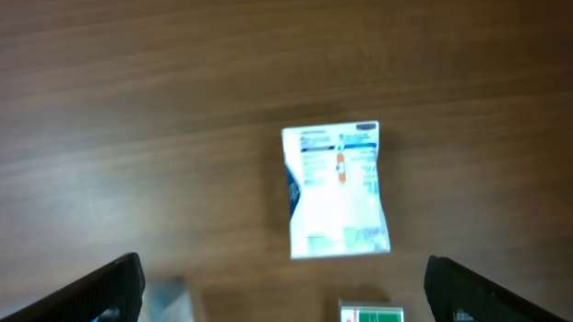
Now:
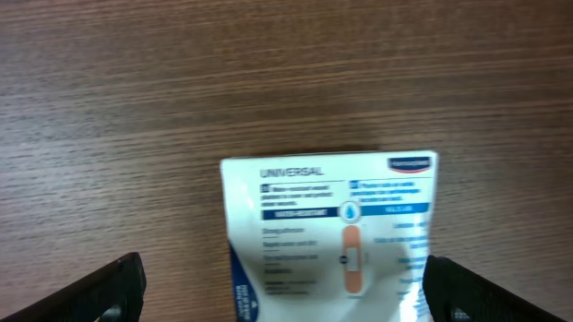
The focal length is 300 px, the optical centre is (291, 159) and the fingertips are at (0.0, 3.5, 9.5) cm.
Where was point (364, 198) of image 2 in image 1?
[345, 141]
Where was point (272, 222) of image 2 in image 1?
[305, 153]
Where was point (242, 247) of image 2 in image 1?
[292, 165]
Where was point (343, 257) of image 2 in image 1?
[337, 167]
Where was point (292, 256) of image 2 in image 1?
[314, 168]
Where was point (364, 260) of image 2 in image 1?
[346, 168]
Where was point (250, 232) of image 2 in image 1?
[296, 158]
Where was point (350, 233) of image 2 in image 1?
[339, 156]
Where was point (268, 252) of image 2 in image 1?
[304, 166]
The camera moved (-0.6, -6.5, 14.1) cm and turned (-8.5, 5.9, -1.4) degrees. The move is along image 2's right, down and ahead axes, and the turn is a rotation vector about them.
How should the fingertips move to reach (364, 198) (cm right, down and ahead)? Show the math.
In image 1: (345, 141)
Lens distortion: small
Without the rotation = (345, 141) rotated by (8.5, -5.9, 1.4) degrees = (315, 97)
Parallax in y = 97 - 198 = -101 px
Pixels from centre = 97 - 159 = -62 px
Depth = (focal length × move down - pixels from centre × move ahead) / parallax = (300 × (-6.5) - (-62) × 14.1) / (-101) = (-1950 - (-874.2)) / (-101) = -1075.8 / (-101) = 10.7 cm
Right of the camera = (x - centre x) × depth / focal length = (364 - 291) × 10.7 / 300 = 2.6 cm
Down from the camera = (y - centre y) × depth / focal length = (198 - 159) × 10.7 / 300 = 1.4 cm
Offset = (right, down, depth) - fingertips = (2.6, 1.4, 10.7) - (0.0, 3.5, 9.5) = (2.6, -2.1, 1.2) cm
Is that point where the fingertips would close? no
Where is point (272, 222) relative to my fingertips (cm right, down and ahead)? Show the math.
In image 1: (305, 153)
Lens distortion: small
Without the rotation = (305, 153) rotated by (8.5, -5.9, 1.4) degrees = (275, 108)
Parallax in y = 108 - 222 = -114 px
Pixels from centre = 108 - 159 = -51 px
Depth = (focal length × move down - pixels from centre × move ahead) / parallax = (300 × (-6.5) - (-51) × 14.1) / (-114) = (-1950 - (-719.1)) / (-114) = -1230.9 / (-114) = 10.8 cm
Right of the camera = (x - centre x) × depth / focal length = (272 - 291) × 10.8 / 300 = -0.7 cm
Down from the camera = (y - centre y) × depth / focal length = (222 - 159) × 10.8 / 300 = 2.3 cm
Offset = (right, down, depth) - fingertips = (-0.7, 2.3, 10.8) - (0.0, 3.5, 9.5) = (-0.7, -1.2, 1.3) cm
Is that point where the fingertips would close? no
